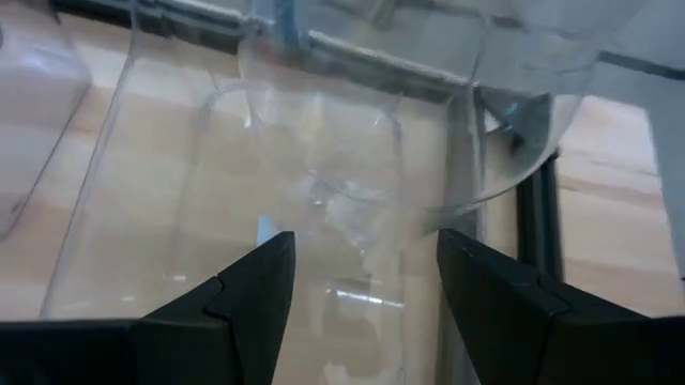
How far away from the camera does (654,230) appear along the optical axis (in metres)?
0.271

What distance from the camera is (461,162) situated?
25.8 centimetres

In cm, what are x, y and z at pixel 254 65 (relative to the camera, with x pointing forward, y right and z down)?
(26.2, -6.5, -9.4)

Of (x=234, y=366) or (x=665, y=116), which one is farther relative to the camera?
(x=665, y=116)

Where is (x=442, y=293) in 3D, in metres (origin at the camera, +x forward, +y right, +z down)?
(0.226, 0.066, 0.068)

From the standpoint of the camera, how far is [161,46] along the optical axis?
0.258 meters

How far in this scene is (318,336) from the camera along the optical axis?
0.205m

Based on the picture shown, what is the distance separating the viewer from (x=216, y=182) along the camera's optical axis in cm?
22.8

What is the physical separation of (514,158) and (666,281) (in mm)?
147

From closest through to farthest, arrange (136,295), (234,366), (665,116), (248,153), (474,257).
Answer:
(234,366)
(474,257)
(136,295)
(248,153)
(665,116)

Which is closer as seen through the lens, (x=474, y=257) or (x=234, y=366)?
(x=234, y=366)

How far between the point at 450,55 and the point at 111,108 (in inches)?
10.10

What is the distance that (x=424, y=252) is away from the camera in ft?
0.765

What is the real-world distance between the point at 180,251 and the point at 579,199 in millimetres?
290

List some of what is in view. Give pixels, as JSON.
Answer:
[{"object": "clear container", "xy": [311, 193]}]

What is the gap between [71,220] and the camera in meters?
0.207

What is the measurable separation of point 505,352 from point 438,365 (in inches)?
6.15

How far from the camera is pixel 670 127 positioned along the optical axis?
60.72 inches
